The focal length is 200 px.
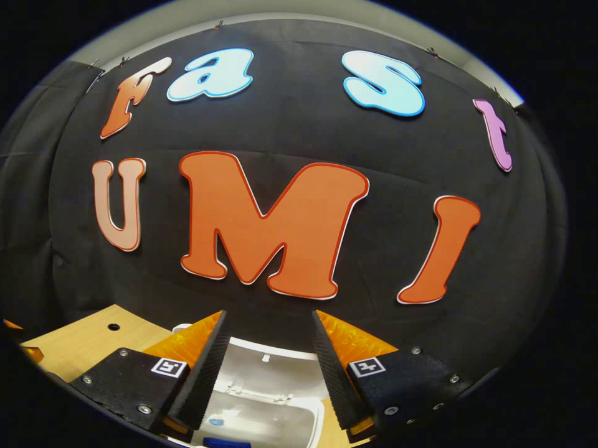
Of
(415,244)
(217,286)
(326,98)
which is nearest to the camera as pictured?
(326,98)

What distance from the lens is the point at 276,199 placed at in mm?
340

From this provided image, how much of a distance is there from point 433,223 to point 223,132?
1.491 ft

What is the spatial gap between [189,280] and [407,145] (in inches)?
22.65

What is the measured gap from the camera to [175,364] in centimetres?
5.3

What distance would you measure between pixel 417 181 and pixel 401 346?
52.8 cm

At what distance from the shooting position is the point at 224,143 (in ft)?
1.059

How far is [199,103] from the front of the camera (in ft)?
0.996

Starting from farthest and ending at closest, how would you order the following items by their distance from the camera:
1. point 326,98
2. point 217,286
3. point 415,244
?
1. point 217,286
2. point 415,244
3. point 326,98

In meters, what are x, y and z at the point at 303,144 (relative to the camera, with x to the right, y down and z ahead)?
(0.011, -0.155, 0.317)

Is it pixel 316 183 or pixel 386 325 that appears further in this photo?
pixel 386 325

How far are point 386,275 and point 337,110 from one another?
37.1cm

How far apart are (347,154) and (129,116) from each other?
0.563 meters

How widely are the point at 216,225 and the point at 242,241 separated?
0.063 metres

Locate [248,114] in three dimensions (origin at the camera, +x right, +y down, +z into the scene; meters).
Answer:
(-0.085, -0.234, 0.308)

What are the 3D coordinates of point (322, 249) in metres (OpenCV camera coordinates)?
(0.043, 0.051, 0.355)

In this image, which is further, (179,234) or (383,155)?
(179,234)

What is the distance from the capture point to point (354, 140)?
1.017 ft

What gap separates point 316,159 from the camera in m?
0.321

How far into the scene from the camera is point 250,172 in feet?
1.087

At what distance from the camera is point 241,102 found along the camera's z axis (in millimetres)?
303

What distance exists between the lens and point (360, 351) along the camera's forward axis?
0.082m
